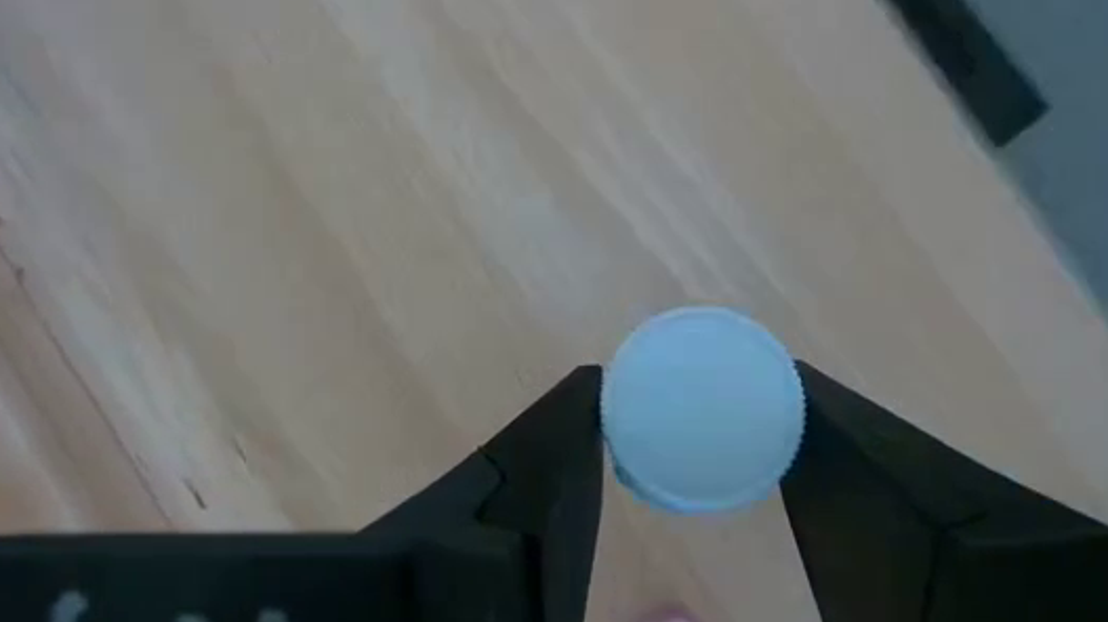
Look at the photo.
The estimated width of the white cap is 25mm.
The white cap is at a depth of 85mm.
